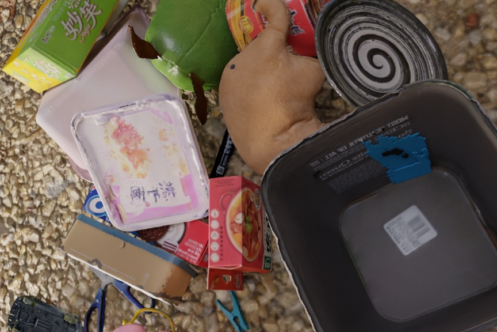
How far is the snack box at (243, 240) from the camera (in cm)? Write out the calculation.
Opposite edges: (240, 175), (238, 291)
True size ≈ 13.9 cm
Apparent size = √((240 - 238)² + (291 - 175)²) = 116 px
Focal length ≈ 530 px
Distance from the camera = focal length × true size / apparent size = 530 × 13.9 / 116 = 63.5 cm
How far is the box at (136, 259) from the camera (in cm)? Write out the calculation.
Opposite edges: (69, 229), (187, 288)
True size ≈ 17.5 cm
Apparent size = √((187 - 69)² + (288 - 229)²) = 132 px
Distance from the camera = focal length × true size / apparent size = 530 × 17.5 / 132 = 70.3 cm
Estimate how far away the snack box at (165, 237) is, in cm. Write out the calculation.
Opposite edges: (86, 196), (207, 248)
True size ≈ 18.0 cm
Apparent size = √((207 - 86)² + (248 - 196)²) = 132 px
Distance from the camera = focal length × true size / apparent size = 530 × 18.0 / 132 = 72.3 cm
